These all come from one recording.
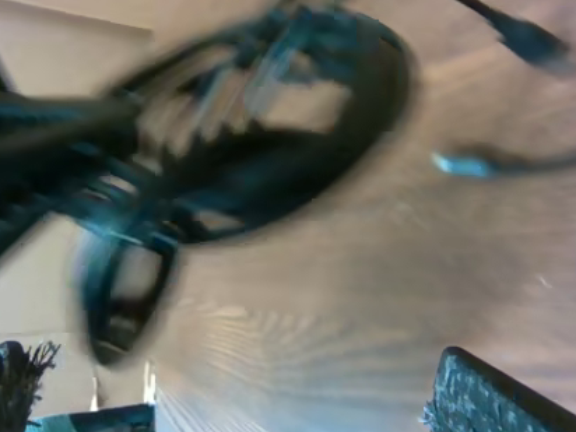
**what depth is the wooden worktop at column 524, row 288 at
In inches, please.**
9.2

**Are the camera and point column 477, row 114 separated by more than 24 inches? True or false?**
False.

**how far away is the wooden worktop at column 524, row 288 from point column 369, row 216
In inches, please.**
4.6

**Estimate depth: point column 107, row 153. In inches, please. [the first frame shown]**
4.8

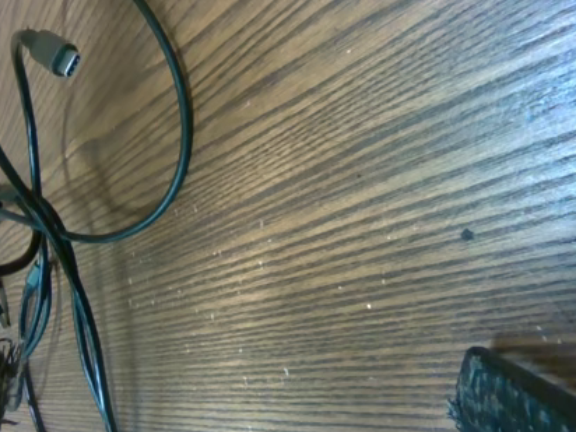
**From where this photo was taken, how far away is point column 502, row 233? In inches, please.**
4.3

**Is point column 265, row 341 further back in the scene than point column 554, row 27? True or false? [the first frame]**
True.

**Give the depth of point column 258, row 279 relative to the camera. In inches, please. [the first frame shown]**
18.8

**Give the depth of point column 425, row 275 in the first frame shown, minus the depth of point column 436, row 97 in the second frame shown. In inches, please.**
6.7

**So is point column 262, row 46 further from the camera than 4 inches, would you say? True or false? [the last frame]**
True.

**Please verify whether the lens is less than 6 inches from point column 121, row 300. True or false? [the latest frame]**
False.

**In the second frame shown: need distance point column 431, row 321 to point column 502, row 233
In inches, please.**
1.2

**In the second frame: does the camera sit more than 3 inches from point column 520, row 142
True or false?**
True.

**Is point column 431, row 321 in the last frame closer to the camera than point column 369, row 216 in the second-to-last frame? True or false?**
True.

